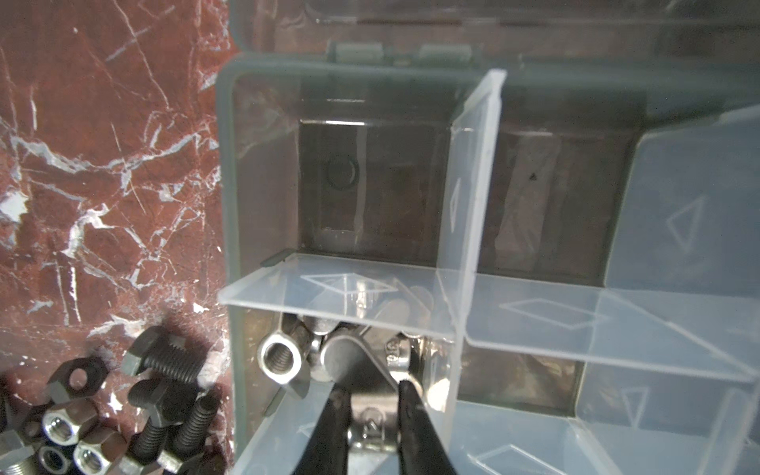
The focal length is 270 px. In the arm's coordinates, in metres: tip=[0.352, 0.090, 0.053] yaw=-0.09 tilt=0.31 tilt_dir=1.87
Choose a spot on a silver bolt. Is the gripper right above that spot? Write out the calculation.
Silver bolt: at (369, 425)
Where the gripper would land: (373, 391)
Gap right in the picture ~ 0.001 m
Gap up in the picture ~ 0.001 m
Picture right, in the arm's axes = (cos(yaw), sin(yaw)) = (cos(-0.09), sin(-0.09)) = (0.996, -0.090)
Picture up, in the arm's axes = (-sin(yaw), cos(yaw)) = (0.090, 0.996)
Move = gap right * picture right + gap up * picture up = 0.001 * (0.996, -0.090) + 0.001 * (0.090, 0.996) = (0.001, 0.001) m
Target = tip + move = (0.352, 0.090) + (0.001, 0.001) = (0.353, 0.091) m
Length of the move = sqrt(0.001**2 + 0.001**2) = 0.001 m
Lined up (within 0.02 m)? 0.001 < 0.02, so yes
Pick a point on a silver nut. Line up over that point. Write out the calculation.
Silver nut: at (280, 362)
Where the gripper would land: (373, 391)
Gap right in the picture ~ -0.038 m
Gap up in the picture ~ 0.002 m
Picture right, in the arm's axes = (cos(yaw), sin(yaw)) = (cos(-0.09), sin(-0.09)) = (0.996, -0.090)
Picture up, in the arm's axes = (-sin(yaw), cos(yaw)) = (0.090, 0.996)
Move = gap right * picture right + gap up * picture up = -0.038 * (0.996, -0.090) + 0.002 * (0.090, 0.996) = (-0.038, 0.005) m
Target = tip + move = (0.352, 0.090) + (-0.038, 0.005) = (0.314, 0.095) m
Length of the move = sqrt((-0.038)**2 + 0.005**2) = 0.038 m
Lined up to begin with (within 0.02 m)? 0.038 >= 0.02, so no
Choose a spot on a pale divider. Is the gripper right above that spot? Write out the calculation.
Pale divider: at (341, 287)
Where the gripper would land: (373, 391)
Gap right in the picture ~ -0.012 m
Gap up in the picture ~ 0.034 m
Picture right, in the arm's axes = (cos(yaw), sin(yaw)) = (cos(-0.09), sin(-0.09)) = (0.996, -0.090)
Picture up, in the arm's axes = (-sin(yaw), cos(yaw)) = (0.090, 0.996)
Move = gap right * picture right + gap up * picture up = -0.012 * (0.996, -0.090) + 0.034 * (0.090, 0.996) = (-0.009, 0.035) m
Target = tip + move = (0.352, 0.090) + (-0.009, 0.035) = (0.343, 0.125) m
Length of the move = sqrt((-0.009)**2 + 0.035**2) = 0.036 m
Lined up (within 0.02 m)? 0.036 >= 0.02, so no
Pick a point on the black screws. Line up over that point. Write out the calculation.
Black screws: at (164, 362)
Where the gripper would land: (373, 391)
Gap right in the picture ~ -0.117 m
Gap up in the picture ~ -0.021 m, ignoring height (the point only appears above the landing spot because of the viewpoint)
Picture right, in the arm's axes = (cos(yaw), sin(yaw)) = (cos(-0.09), sin(-0.09)) = (0.996, -0.090)
Picture up, in the arm's axes = (-sin(yaw), cos(yaw)) = (0.090, 0.996)
Move = gap right * picture right + gap up * picture up = -0.117 * (0.996, -0.090) + (-0.021) * (0.090, 0.996) = (-0.118, -0.010) m
Target = tip + move = (0.352, 0.090) + (-0.118, -0.010) = (0.234, 0.080) m
Length of the move = sqrt((-0.118)**2 + (-0.010)**2) = 0.118 m
Lined up to begin with (within 0.02 m)? 0.118 >= 0.02, so no
